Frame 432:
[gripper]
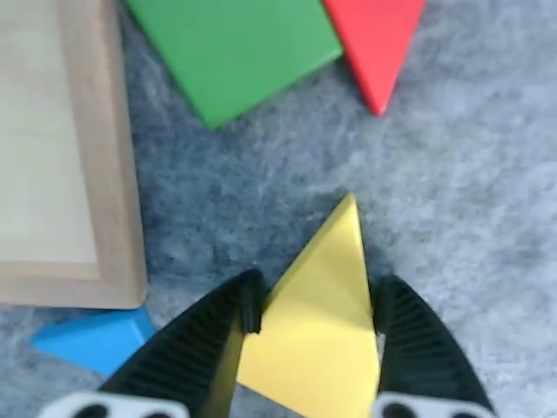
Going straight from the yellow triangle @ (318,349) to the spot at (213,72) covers 8.2 cm.
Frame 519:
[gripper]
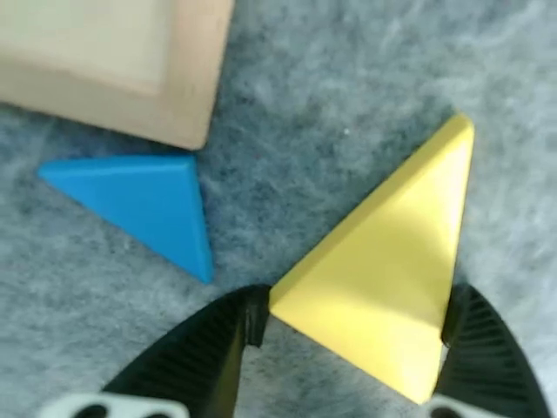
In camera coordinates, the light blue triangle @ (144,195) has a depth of 8.9 cm.
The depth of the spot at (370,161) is 9.3 cm.
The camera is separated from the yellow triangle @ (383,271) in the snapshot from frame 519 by 9.9 cm.
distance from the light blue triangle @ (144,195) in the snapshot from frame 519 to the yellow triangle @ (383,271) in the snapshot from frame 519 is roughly 6.0 cm
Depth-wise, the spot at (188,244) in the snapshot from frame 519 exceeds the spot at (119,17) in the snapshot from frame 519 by 2.4 cm.
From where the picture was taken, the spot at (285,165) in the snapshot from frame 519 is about 9.3 cm away.
